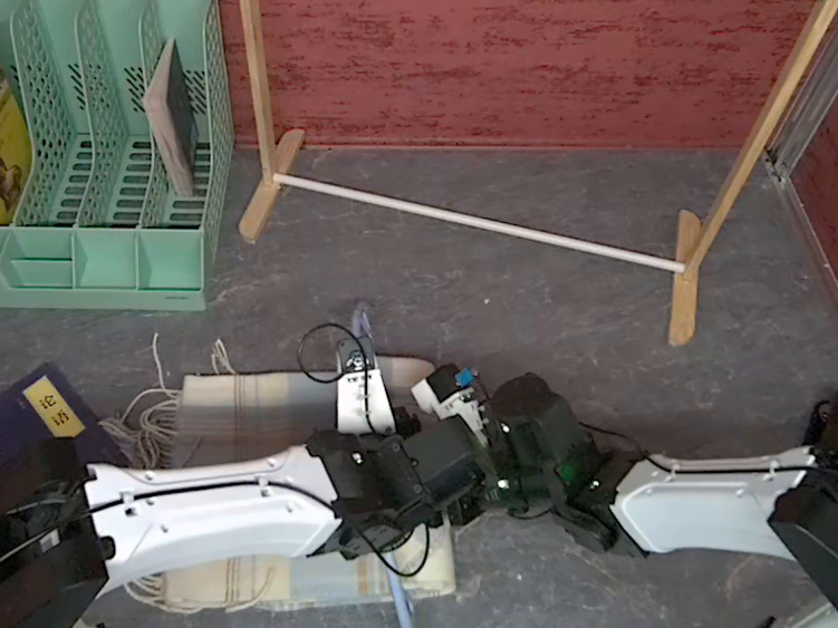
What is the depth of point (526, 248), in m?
1.113
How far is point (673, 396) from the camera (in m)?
0.986
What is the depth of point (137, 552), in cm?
45.7
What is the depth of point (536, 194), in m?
1.185
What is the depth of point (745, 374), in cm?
100.5
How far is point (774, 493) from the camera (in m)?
0.514
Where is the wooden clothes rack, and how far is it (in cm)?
(279, 148), 122.5 cm
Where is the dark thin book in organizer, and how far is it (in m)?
(167, 105), 1.028 m
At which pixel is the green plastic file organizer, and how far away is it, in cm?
(96, 235), 102.1 cm
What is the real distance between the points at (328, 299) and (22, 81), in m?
0.487
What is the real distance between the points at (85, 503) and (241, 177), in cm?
77.1
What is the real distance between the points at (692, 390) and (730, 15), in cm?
50.6
